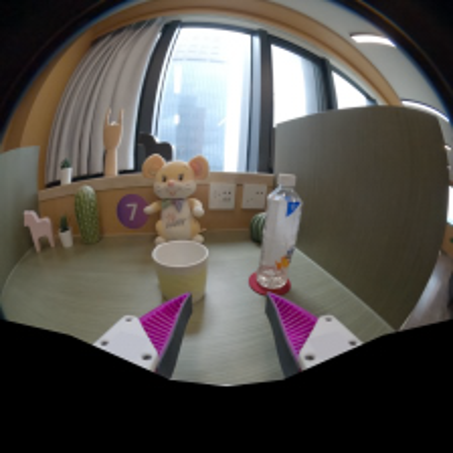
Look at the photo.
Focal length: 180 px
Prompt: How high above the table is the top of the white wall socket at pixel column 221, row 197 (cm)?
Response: about 16.1 cm

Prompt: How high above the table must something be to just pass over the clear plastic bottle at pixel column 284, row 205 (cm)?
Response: about 20.8 cm

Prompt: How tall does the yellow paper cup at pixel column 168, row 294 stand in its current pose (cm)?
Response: about 8.4 cm

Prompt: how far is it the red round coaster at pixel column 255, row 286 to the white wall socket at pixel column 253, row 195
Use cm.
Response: about 36.0 cm

